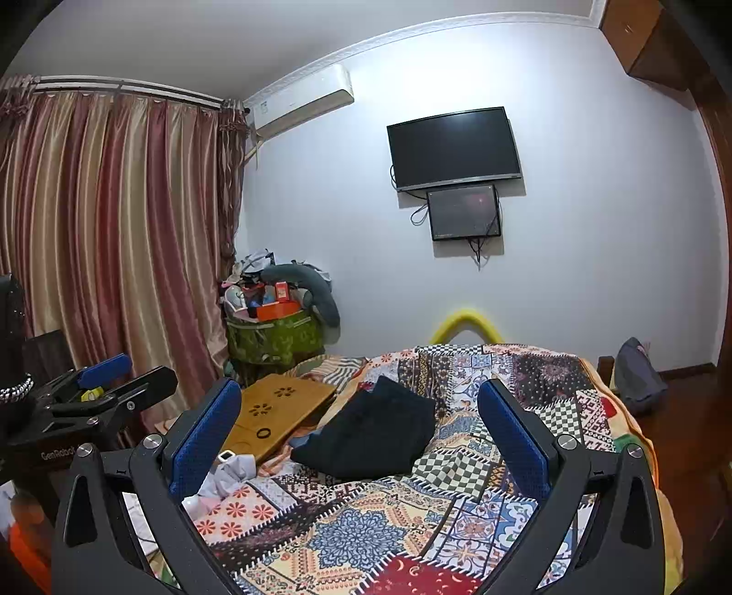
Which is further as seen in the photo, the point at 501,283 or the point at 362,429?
the point at 501,283

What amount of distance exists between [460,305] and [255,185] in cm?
178.4

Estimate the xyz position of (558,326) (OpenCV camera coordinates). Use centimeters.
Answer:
(116.2, 12.8, 133.6)

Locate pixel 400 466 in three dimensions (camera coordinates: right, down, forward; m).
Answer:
(0.083, 0.314, 0.479)

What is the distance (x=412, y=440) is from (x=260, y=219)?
2008 mm

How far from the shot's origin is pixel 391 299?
1766 millimetres

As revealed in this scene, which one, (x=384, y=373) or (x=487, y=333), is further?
(x=487, y=333)

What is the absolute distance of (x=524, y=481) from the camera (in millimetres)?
76

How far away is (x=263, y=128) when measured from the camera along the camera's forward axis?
179.9 centimetres

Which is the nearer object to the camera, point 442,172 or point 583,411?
point 583,411

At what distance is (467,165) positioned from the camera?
1.310 meters

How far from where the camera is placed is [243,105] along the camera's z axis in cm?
184.6

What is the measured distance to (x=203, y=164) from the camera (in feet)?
5.595

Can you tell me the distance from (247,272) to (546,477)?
2099 millimetres

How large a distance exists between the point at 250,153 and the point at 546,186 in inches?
85.03

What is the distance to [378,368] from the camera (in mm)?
940

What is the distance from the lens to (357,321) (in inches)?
75.15

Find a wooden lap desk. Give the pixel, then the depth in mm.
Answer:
(275, 414), 821 mm
